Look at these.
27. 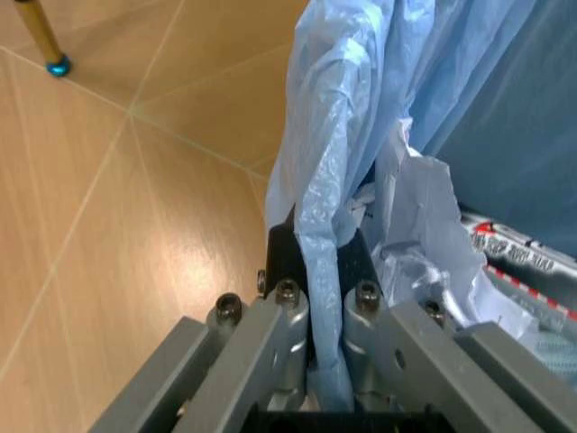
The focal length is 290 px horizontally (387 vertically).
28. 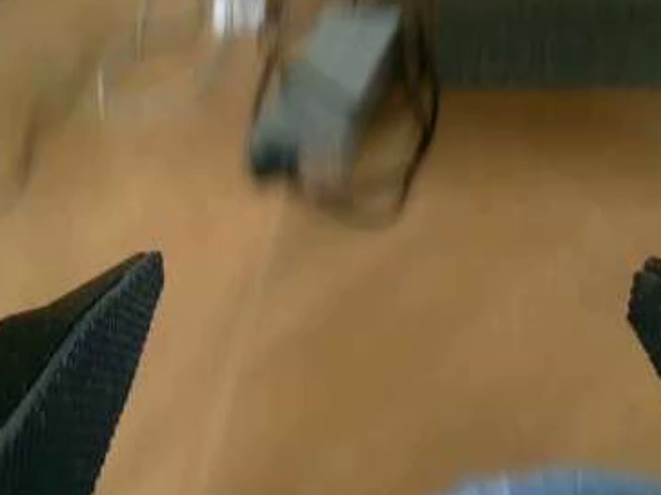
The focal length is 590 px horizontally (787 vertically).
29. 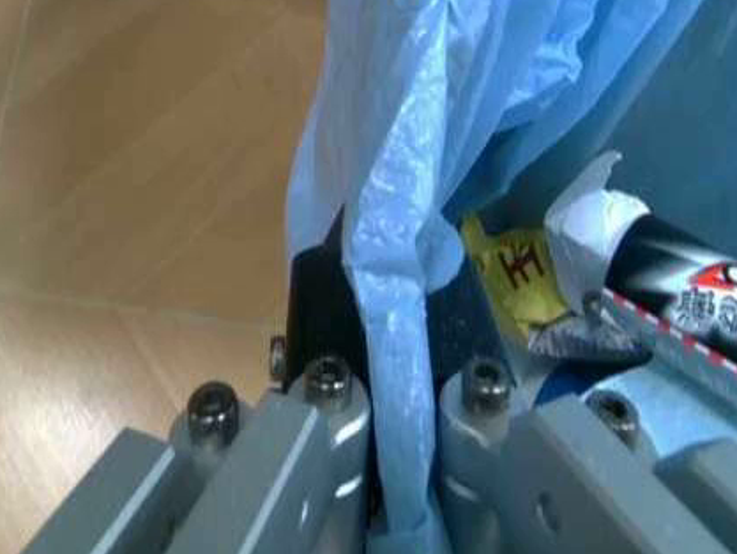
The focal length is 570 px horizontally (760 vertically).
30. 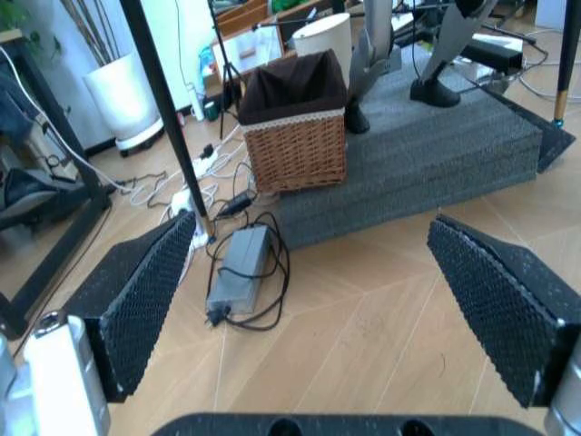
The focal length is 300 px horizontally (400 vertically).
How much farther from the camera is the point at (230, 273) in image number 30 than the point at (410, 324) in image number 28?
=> 0.272 m
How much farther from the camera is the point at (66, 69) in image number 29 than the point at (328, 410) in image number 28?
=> 0.232 m
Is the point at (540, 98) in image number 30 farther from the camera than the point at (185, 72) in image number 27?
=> yes
